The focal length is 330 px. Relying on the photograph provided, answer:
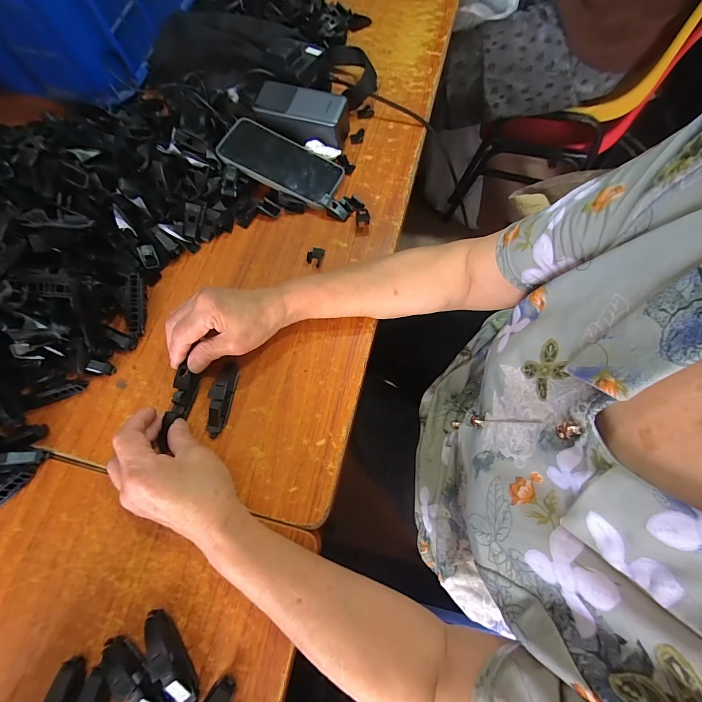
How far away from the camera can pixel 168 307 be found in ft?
1.354

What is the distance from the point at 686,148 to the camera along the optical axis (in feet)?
0.598

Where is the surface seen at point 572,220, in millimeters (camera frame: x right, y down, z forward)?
(164, -97, 246)

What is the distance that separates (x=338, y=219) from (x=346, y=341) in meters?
0.180

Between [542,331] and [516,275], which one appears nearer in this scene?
[542,331]

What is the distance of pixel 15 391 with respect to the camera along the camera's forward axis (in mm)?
374

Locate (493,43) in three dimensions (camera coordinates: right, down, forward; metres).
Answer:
(0.325, -0.701, 0.761)

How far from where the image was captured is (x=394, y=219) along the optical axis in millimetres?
448

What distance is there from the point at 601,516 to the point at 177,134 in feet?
1.871

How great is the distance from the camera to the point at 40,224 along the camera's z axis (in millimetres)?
367

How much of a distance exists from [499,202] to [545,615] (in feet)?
3.885

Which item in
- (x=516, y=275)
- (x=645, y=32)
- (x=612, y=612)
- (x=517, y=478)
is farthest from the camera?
(x=645, y=32)

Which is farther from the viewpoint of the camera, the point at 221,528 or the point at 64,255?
the point at 64,255

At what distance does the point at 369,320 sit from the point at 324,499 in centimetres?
20.1

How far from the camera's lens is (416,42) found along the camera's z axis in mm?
602

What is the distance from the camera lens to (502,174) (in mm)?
1013

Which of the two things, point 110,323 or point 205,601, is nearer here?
point 205,601

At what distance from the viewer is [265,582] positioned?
264 millimetres

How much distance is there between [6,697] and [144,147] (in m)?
0.578

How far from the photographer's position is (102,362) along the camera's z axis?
38.1cm

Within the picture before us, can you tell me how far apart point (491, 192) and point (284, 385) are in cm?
104.5

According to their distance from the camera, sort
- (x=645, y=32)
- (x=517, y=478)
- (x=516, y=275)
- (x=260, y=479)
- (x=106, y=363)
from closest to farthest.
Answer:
1. (x=517, y=478)
2. (x=516, y=275)
3. (x=260, y=479)
4. (x=106, y=363)
5. (x=645, y=32)

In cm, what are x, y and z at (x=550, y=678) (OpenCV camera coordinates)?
(11.0, 18.1, 18.0)
